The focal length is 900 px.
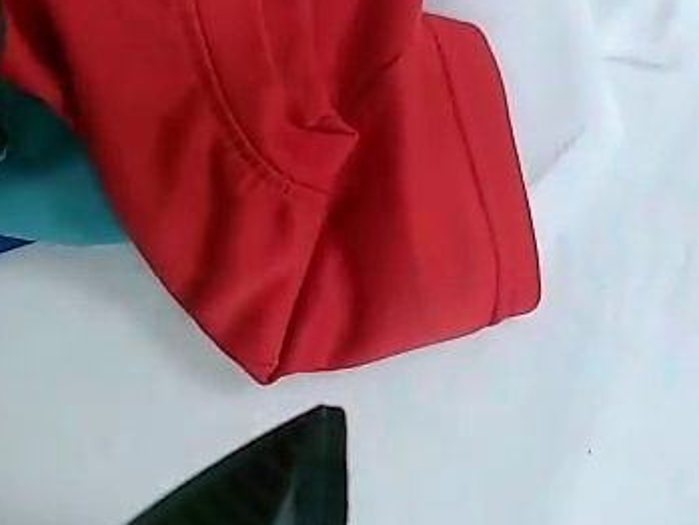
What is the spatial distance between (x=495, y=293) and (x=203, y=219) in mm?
84

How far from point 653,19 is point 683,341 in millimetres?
103

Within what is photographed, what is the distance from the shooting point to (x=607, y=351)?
281 millimetres

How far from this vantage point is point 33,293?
0.890ft

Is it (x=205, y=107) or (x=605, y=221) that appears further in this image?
(x=605, y=221)

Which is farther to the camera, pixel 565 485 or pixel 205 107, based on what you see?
pixel 565 485

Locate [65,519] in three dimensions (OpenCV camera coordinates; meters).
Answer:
(-0.083, 0.076, 0.268)

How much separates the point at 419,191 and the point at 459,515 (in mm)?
106

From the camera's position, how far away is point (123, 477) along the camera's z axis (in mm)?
269

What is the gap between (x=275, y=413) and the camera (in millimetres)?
274

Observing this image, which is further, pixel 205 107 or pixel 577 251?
pixel 577 251

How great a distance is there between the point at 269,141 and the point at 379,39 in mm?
37

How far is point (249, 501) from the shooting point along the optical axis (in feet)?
0.360

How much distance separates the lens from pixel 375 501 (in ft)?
0.897

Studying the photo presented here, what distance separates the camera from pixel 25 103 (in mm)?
237

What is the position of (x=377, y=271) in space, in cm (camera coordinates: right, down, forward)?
(0.8, 0.2, 24.4)

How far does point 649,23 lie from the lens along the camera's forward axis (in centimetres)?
28.8

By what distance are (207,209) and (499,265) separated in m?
0.082

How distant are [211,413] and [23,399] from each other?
0.054 meters

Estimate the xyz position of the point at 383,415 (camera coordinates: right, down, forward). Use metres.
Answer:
(0.010, 0.047, 0.275)

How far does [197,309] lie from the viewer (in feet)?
0.787
